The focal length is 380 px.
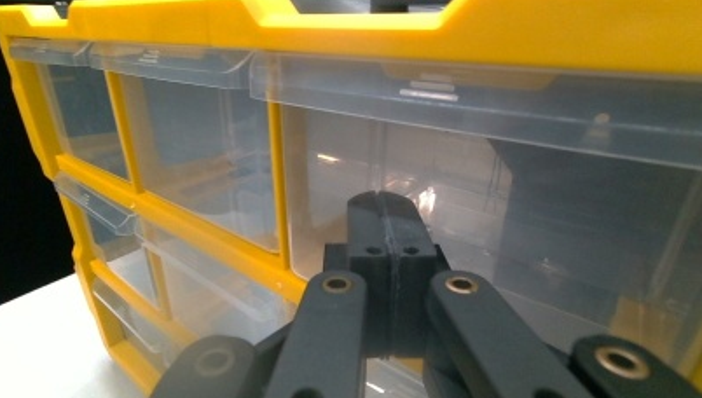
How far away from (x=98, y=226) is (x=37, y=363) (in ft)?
0.632

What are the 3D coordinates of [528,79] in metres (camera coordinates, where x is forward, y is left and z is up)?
(0.075, -0.035, 0.024)

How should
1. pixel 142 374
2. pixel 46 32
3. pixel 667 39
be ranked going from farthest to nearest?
pixel 142 374, pixel 46 32, pixel 667 39

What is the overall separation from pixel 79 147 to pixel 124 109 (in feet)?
0.326

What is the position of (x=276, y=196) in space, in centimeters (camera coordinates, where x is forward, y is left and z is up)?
(13.4, 2.6, 0.1)

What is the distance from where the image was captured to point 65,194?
277 mm

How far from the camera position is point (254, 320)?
0.179 meters

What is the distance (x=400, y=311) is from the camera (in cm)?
8.1

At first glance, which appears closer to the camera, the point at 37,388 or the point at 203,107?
the point at 203,107

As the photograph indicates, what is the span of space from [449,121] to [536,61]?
2.0 cm

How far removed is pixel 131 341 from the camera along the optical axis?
356mm

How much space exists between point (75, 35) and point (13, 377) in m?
0.355

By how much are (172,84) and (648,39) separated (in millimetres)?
167

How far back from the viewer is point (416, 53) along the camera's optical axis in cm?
8.3

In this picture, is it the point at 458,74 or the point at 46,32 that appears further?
the point at 46,32

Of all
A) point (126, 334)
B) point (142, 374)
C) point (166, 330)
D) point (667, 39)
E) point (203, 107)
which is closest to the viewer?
point (667, 39)

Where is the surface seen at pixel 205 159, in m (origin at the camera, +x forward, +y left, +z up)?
(0.171, 0.066, 0.018)

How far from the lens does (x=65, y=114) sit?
26.4 centimetres

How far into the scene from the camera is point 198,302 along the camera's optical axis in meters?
0.219

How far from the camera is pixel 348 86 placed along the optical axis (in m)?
0.100

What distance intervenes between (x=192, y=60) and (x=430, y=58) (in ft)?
0.307

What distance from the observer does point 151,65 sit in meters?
0.149

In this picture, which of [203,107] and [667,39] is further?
[203,107]
